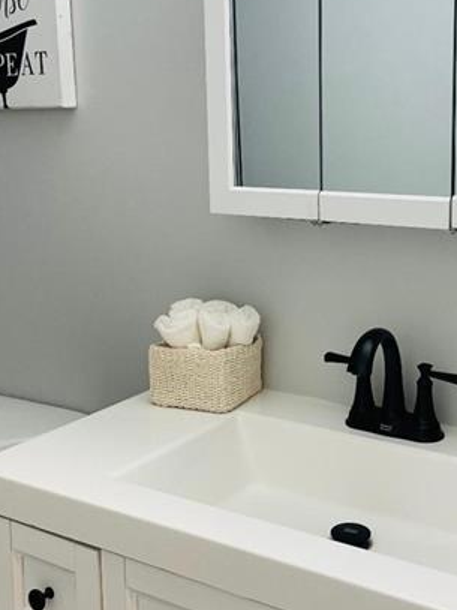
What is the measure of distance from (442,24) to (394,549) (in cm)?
74

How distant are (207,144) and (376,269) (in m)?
0.38

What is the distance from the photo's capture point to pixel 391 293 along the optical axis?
137cm

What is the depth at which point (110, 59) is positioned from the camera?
5.29 feet

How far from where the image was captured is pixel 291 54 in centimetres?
134

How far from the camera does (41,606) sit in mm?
1261

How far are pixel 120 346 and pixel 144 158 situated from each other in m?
0.38

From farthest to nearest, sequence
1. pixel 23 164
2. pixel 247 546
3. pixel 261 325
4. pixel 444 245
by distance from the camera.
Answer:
1. pixel 23 164
2. pixel 261 325
3. pixel 444 245
4. pixel 247 546

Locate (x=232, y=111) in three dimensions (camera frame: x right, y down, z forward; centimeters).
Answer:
(1, -32, 141)

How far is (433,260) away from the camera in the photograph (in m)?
1.31

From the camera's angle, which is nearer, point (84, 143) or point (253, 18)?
point (253, 18)

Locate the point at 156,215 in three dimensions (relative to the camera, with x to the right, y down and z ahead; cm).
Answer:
(-13, -17, 163)

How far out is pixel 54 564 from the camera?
1234mm

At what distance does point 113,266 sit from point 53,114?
328 mm

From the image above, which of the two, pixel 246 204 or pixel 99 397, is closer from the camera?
pixel 246 204

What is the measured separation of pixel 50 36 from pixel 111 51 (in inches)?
5.3

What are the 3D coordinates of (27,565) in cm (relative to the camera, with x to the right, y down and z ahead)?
(-28, 36, 128)

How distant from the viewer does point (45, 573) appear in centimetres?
126

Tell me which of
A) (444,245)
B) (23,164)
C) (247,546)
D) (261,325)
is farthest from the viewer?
(23,164)

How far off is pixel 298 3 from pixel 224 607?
869mm

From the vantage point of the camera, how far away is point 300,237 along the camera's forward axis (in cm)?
145

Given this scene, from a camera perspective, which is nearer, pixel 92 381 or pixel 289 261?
pixel 289 261

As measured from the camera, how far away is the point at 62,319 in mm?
1818
